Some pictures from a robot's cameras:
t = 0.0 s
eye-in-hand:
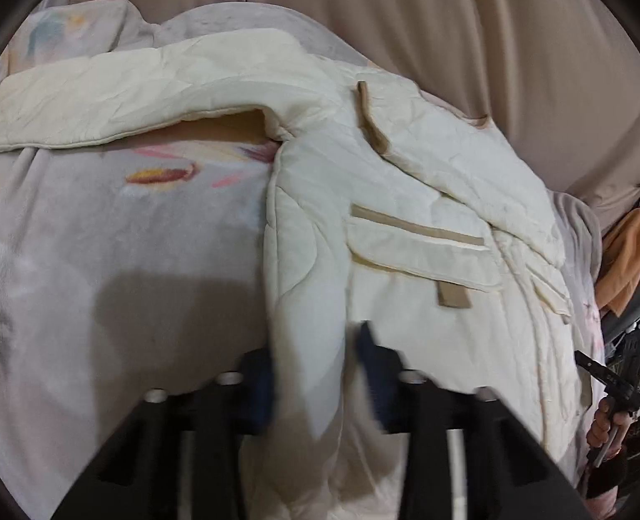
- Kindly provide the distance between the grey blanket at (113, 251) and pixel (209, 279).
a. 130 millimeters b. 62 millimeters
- b. 62 millimeters
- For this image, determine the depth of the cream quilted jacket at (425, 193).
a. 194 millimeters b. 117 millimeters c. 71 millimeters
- a. 194 millimeters
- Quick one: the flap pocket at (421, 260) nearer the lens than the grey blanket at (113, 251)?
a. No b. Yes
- a. No
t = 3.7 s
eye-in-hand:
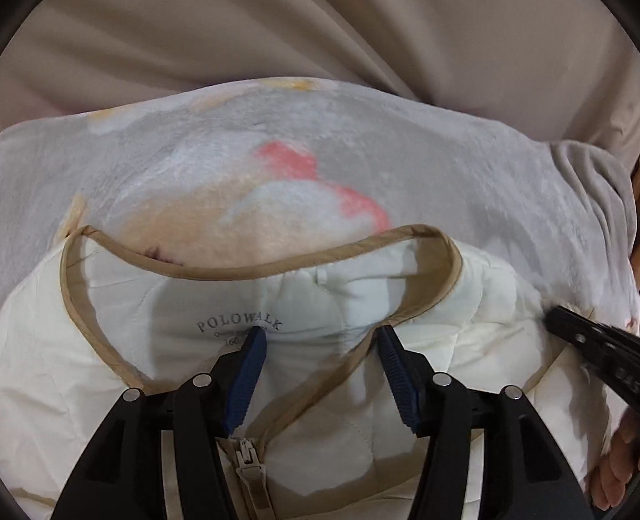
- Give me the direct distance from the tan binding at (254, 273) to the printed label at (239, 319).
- 21 millimeters
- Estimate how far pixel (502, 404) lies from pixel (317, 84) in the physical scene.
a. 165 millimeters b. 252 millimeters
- b. 252 millimeters
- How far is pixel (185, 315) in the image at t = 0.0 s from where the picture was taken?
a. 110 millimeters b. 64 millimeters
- a. 110 millimeters
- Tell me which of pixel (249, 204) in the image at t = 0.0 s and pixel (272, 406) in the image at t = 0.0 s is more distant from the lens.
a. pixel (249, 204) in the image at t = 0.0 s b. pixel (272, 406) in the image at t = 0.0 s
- a. pixel (249, 204) in the image at t = 0.0 s
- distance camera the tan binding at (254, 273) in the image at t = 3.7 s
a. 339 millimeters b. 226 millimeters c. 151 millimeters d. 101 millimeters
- d. 101 millimeters
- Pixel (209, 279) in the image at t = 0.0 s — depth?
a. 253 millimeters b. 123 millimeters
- b. 123 millimeters
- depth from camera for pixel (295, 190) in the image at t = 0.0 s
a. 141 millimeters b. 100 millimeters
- a. 141 millimeters
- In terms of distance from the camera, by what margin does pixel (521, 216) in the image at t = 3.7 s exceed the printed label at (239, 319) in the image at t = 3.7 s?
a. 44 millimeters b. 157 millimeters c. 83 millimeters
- c. 83 millimeters
